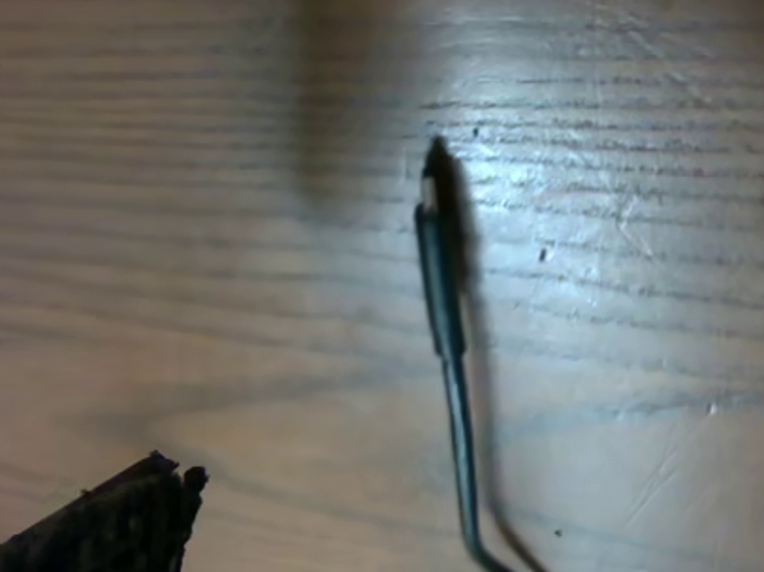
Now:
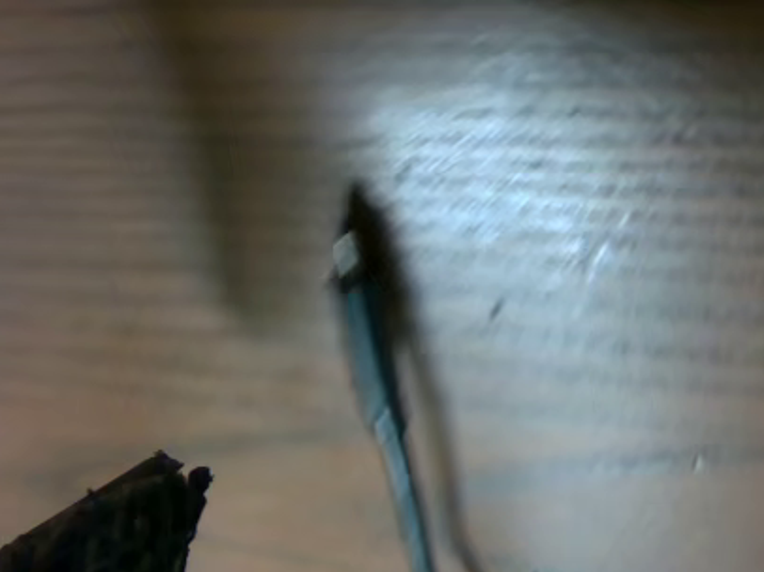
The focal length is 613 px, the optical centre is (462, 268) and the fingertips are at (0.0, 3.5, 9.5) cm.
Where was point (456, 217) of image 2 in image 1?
[514, 170]
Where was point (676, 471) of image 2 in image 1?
[692, 416]
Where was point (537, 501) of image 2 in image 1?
[566, 448]
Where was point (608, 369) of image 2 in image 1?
[635, 315]
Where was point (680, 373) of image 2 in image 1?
[696, 319]
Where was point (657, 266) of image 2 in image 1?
[678, 217]
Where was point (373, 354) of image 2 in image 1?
[438, 288]
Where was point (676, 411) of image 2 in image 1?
[693, 358]
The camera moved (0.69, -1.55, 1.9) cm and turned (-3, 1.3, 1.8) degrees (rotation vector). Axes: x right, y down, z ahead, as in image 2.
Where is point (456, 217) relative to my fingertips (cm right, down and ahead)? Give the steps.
In image 1: (514, 170)
Lens distortion: small
Corrected for the turn = (514, 170) rotated by (3, -1.3, -1.8) degrees = (497, 136)
Parallax in y = 136 - 217 = -81 px
Pixels from centre = 136 - 268 = -132 px
Depth = (focal length × move down - pixels from centre × move ahead) / parallax = (613 × (-1.55) - (-132) × 1.9) / (-81) = (-950.15 - (-250.8)) / (-81) = -699.35 / (-81) = 8.6 cm
Right of the camera = (x - centre x) × depth / focal length = (456 - 462) × 8.6 / 613 = -0.1 cm
Down from the camera = (y - centre y) × depth / focal length = (217 - 268) × 8.6 / 613 = -0.7 cm
Offset = (right, down, depth) - fingertips = (-0.1, -0.7, 8.6) - (0.0, 3.5, 9.5) = (-0.1, -4.2, -0.9) cm
Would closing now pinch that exact spot? no
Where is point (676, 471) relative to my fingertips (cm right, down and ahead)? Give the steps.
In image 1: (692, 416)
Lens distortion: small
Corrected for the turn = (692, 416) rotated by (3, -1.3, -1.8) degrees = (678, 374)
Parallax in y = 374 - 471 = -97 px
Pixels from centre = 374 - 268 = 106 px
Depth = (focal length × move down - pixels from centre × move ahead) / parallax = (613 × (-1.55) - 106 × 1.9) / (-97) = (-950.15 - 201.4) / (-97) = -1151.55 / (-97) = 11.9 cm
Right of the camera = (x - centre x) × depth / focal length = (676 - 462) × 11.9 / 613 = 4.2 cm
Down from the camera = (y - centre y) × depth / focal length = (471 - 268) × 11.9 / 613 = 3.9 cm
Offset = (right, down, depth) - fingertips = (4.2, 3.9, 11.9) - (0.0, 3.5, 9.5) = (4.2, 0.4, 2.4) cm
Would closing now pinch that exact spot? no
